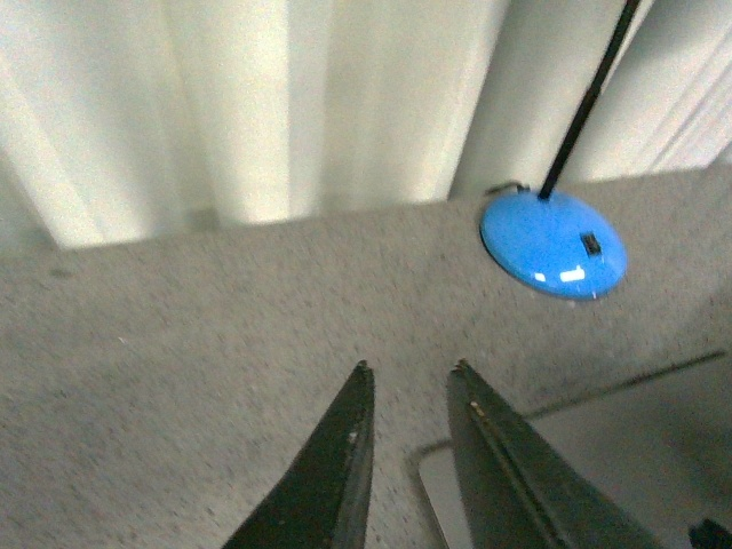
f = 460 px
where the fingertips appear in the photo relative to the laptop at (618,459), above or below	above
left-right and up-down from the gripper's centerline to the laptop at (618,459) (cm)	15 right; 18 down
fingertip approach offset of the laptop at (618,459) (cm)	12
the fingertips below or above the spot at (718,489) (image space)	above
